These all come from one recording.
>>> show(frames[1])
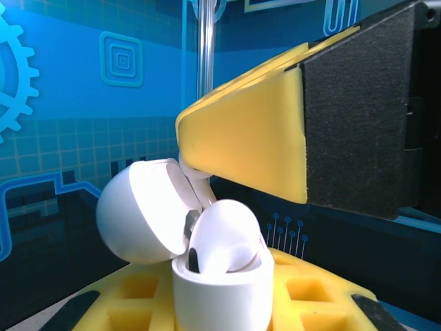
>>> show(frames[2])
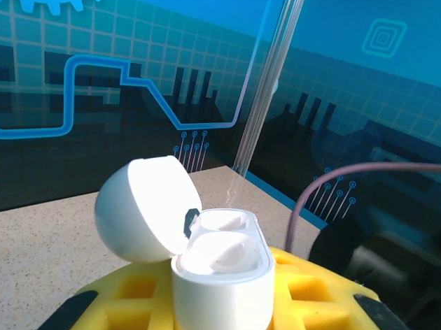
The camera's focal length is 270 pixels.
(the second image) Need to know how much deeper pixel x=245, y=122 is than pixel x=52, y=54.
by 43.8 centimetres

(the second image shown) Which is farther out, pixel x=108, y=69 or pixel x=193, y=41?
Pixel x=193, y=41 sits farther back.

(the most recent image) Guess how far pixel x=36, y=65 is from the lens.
That's 43.6 centimetres.

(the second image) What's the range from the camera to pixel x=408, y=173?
Close to 61.5 centimetres.

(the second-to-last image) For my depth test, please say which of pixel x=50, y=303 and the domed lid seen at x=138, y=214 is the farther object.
Pixel x=50, y=303, I'd say.

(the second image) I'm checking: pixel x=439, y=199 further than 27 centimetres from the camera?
Yes.

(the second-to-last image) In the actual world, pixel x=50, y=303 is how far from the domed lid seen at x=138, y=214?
Around 70.5 centimetres, point to point.

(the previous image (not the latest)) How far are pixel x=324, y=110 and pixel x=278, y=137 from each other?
Best guess: 1.3 centimetres.

